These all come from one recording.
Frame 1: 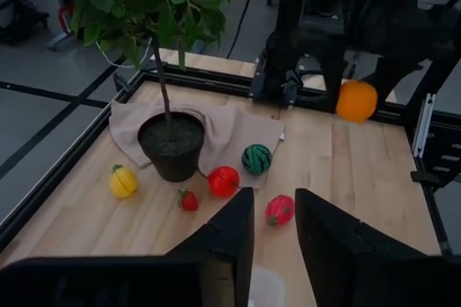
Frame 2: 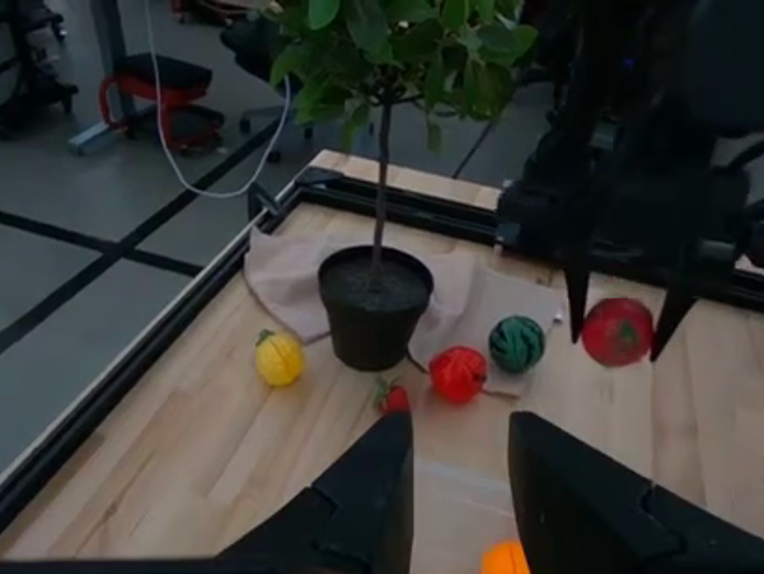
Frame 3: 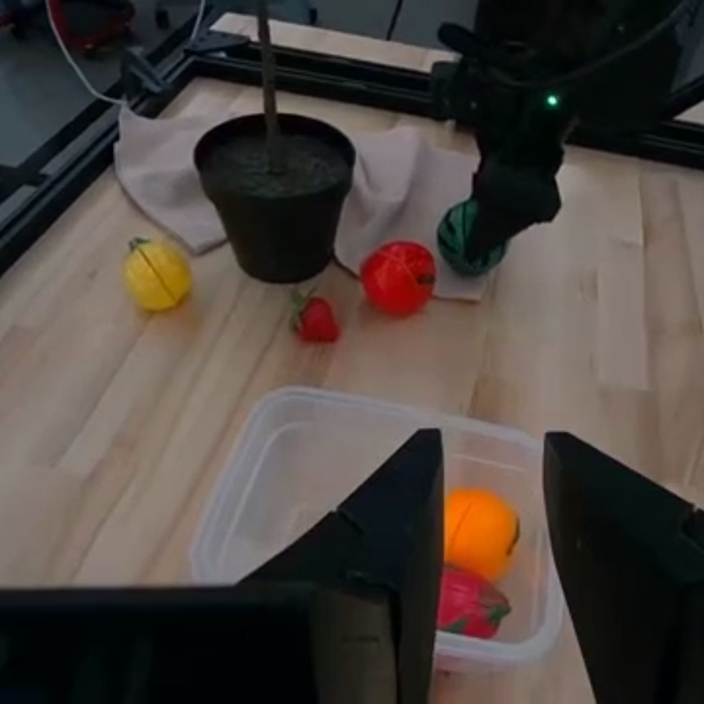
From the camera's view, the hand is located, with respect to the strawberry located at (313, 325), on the right.
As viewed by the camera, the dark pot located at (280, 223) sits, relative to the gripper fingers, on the left.
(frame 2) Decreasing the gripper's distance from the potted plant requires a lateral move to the left.
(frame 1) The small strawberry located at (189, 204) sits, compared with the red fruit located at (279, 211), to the left in the photo.
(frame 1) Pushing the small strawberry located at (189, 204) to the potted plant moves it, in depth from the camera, closer
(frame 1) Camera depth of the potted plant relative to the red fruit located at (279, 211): closer.
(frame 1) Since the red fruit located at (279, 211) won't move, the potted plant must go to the right in the image to meet it.
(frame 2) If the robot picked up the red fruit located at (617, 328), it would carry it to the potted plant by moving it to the left in the frame.
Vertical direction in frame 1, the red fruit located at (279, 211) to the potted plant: up.
